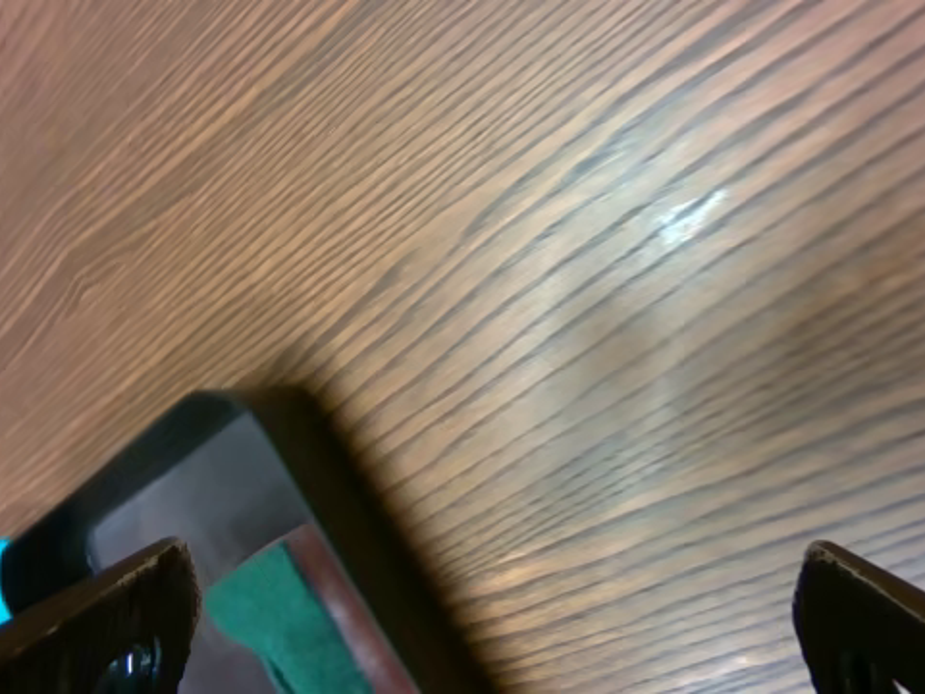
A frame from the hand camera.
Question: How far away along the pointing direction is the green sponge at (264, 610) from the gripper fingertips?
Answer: 10.8 centimetres

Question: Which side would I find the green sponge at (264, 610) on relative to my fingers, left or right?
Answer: left

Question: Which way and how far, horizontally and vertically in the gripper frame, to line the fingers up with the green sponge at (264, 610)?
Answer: left: 9.1 centimetres / down: 12.7 centimetres

